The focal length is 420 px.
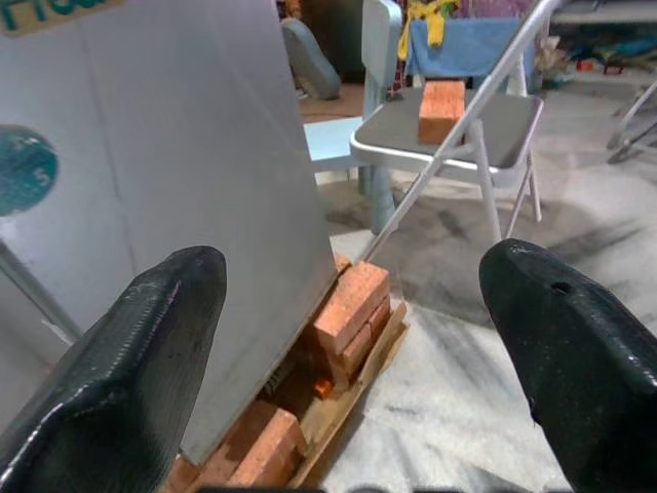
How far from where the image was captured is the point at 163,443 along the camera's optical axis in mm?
69

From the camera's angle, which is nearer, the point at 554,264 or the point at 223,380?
the point at 554,264

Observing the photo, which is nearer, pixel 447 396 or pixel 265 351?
pixel 265 351

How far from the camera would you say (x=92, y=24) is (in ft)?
1.19

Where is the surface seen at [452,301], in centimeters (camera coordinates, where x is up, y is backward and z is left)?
(-13.8, -103.9, -29.7)

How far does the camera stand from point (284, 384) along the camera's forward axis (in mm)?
921

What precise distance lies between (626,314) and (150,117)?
17.92 inches

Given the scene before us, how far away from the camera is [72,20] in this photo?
34.7 centimetres

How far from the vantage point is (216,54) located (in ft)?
1.60

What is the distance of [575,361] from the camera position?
0.07 meters

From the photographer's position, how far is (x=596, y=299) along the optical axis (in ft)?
0.22

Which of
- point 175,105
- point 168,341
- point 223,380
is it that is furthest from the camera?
point 223,380

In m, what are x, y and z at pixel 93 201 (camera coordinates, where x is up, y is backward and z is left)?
(0.042, -0.395, 0.228)

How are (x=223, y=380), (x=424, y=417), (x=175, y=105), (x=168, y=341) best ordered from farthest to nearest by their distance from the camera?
(x=424, y=417)
(x=223, y=380)
(x=175, y=105)
(x=168, y=341)

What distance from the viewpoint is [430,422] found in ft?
2.70

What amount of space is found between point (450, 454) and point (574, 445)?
0.81 metres

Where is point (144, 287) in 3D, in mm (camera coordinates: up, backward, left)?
(-7, -74, 33)

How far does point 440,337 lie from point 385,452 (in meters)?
0.29

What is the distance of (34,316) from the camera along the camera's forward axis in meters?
0.38

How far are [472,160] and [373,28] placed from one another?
0.51 metres

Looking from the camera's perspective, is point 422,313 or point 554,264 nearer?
point 554,264

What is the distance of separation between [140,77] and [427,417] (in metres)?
0.76
